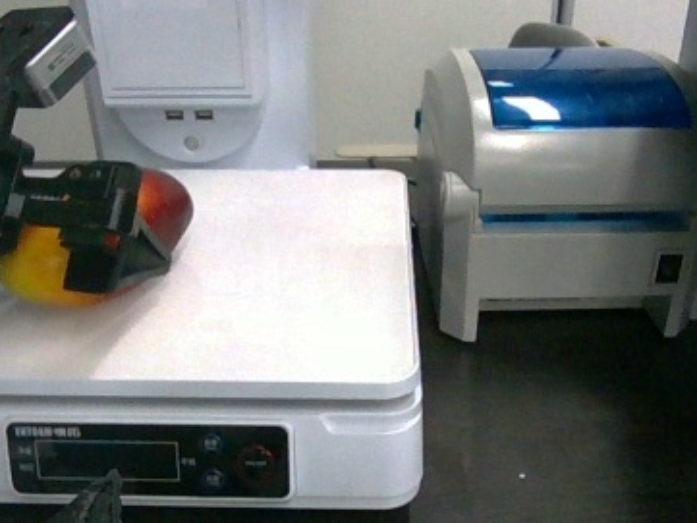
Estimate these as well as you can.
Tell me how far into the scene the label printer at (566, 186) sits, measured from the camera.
Looks like 0.488 m.
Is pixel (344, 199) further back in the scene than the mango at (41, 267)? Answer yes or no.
Yes
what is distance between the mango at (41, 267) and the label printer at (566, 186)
Roughly 0.307 m in a straight line.
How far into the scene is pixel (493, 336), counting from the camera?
Estimated at 0.550 m.
